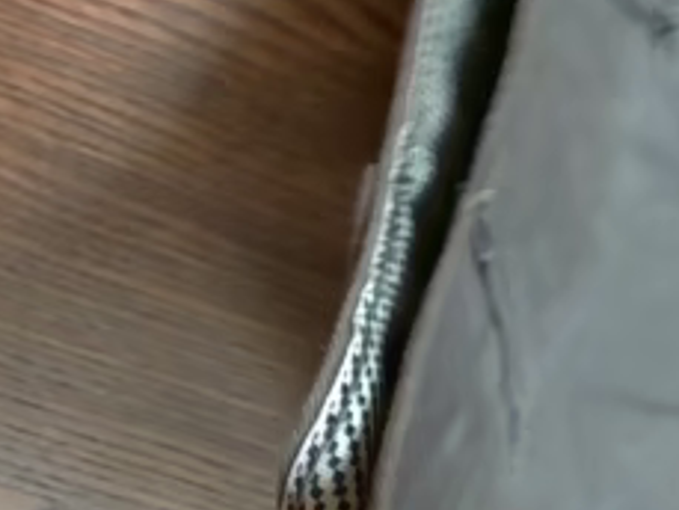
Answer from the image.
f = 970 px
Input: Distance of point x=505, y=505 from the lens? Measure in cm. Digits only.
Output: 28.1
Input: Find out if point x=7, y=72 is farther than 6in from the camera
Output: yes
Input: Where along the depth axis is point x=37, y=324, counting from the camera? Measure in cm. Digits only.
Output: 25.0
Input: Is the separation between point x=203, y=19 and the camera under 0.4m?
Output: yes
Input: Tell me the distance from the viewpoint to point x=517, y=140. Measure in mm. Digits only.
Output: 265
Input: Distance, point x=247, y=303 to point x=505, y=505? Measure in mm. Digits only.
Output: 96
